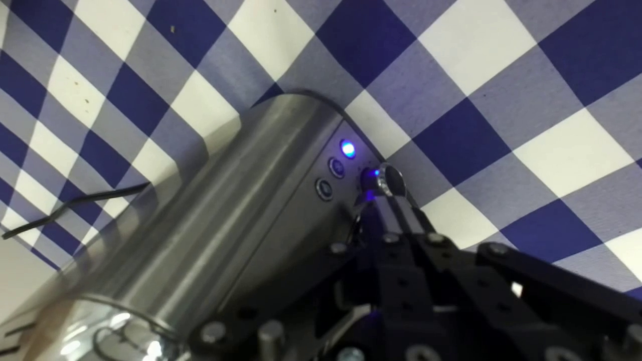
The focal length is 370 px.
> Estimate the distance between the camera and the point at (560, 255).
It's about 251 mm away.
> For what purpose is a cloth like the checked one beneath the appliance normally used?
Such a cloth is normally used to cover and protect a table.
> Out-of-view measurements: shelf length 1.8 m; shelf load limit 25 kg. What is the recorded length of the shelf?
The recorded length of the shelf is 1.8 m.
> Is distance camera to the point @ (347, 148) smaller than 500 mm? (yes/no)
Yes.
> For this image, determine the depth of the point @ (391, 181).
Roughly 203 mm from the viewpoint.
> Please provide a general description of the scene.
A shiny metal appliance with a row of small round buttons rests on a checked surface in blue and white. Dark mechanical parts of a gripper extend into the lower part of the view, close to the appliance's control panel. A thin dark cord lies on the left.
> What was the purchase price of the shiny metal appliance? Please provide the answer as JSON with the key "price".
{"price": "cannot be determined from the photo"}
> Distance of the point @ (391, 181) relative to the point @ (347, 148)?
It comes to 31 mm.
